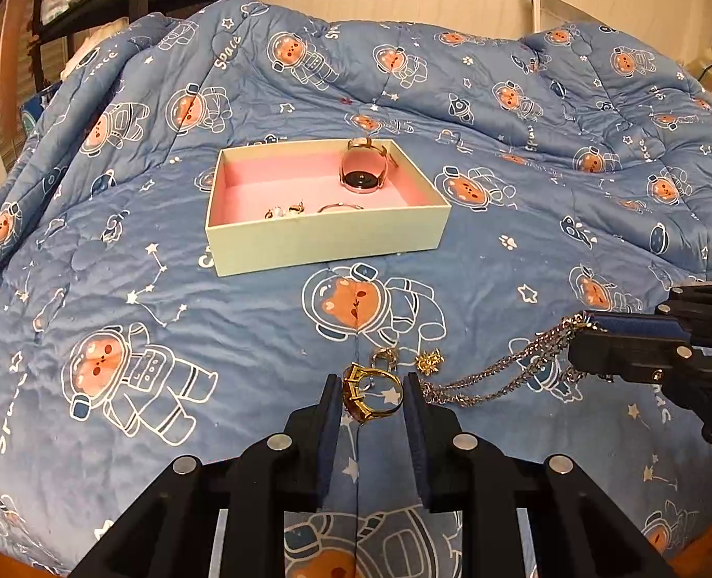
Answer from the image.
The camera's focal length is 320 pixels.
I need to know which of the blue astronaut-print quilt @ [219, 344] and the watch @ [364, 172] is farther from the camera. watch
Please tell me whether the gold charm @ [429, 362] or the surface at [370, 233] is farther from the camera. surface at [370, 233]
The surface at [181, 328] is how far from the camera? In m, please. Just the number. 0.201
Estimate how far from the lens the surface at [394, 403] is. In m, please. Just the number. 0.181
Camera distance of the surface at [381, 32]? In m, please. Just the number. 0.470
